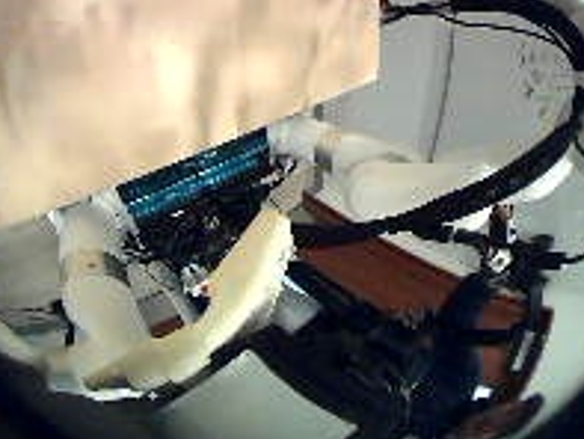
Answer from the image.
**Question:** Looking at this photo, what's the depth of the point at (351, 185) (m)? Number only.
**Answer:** 0.330

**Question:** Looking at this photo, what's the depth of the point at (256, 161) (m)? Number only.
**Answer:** 0.506

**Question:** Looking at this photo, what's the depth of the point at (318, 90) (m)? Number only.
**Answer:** 0.448

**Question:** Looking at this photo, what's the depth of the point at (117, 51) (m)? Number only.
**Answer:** 0.176

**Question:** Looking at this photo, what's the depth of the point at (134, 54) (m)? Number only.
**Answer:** 0.191

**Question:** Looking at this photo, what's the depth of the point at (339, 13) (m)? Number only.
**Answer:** 0.346

